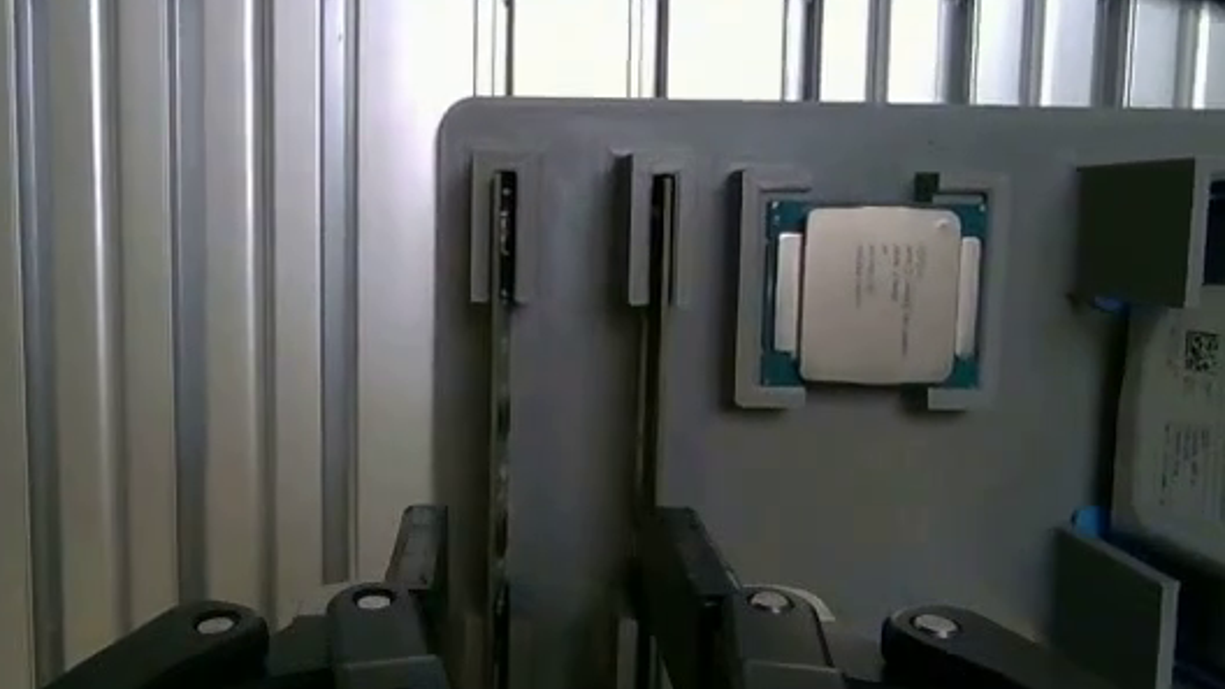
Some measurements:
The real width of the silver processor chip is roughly 3.7 centimeters.
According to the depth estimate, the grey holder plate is 23.5 centimeters from the camera.
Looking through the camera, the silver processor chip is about 21.7 centimeters away.
